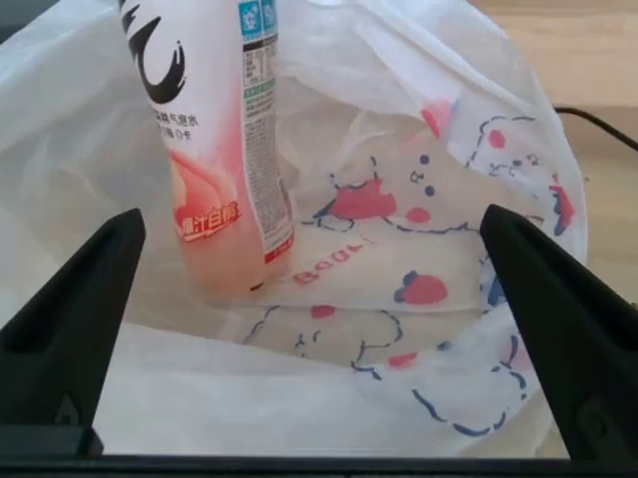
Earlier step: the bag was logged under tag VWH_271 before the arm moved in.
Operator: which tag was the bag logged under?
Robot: The bag was logged under tag VWH_271.
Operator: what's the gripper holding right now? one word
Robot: Nothing
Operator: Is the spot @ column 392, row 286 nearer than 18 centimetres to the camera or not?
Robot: no
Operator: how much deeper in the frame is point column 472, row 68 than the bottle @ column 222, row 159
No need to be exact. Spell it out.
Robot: seven centimetres
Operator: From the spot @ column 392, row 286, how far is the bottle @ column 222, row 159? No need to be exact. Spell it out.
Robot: twelve centimetres
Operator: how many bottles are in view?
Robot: Just one
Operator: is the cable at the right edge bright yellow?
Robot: No, the cable at the right edge is black.
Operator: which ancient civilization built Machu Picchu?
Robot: The Inca
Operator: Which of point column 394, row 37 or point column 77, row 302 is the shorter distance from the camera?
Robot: point column 77, row 302
